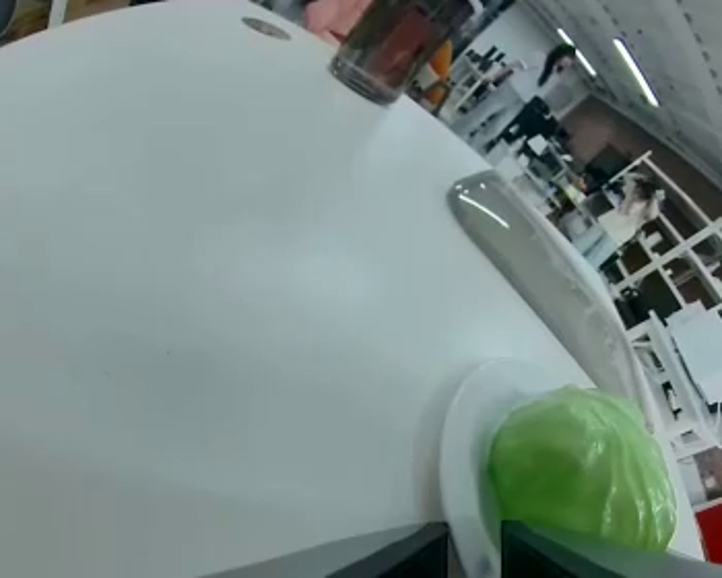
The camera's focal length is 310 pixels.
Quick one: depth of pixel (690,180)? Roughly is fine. It's 2.97 m away.
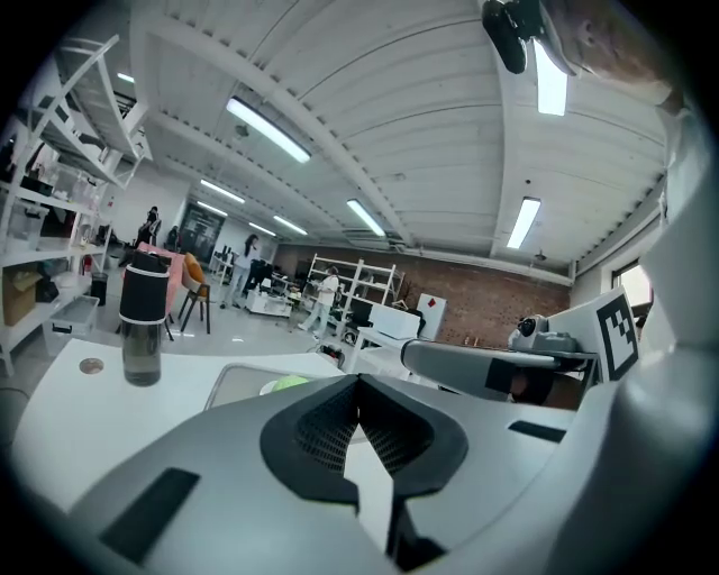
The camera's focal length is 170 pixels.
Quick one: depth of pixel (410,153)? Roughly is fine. It's 1.74 m away.
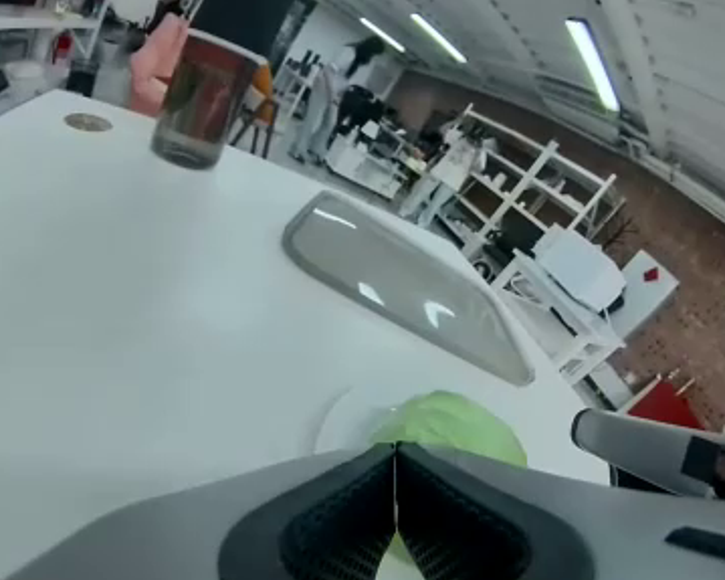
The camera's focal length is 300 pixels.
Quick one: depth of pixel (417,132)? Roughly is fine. It's 5.47 m away.
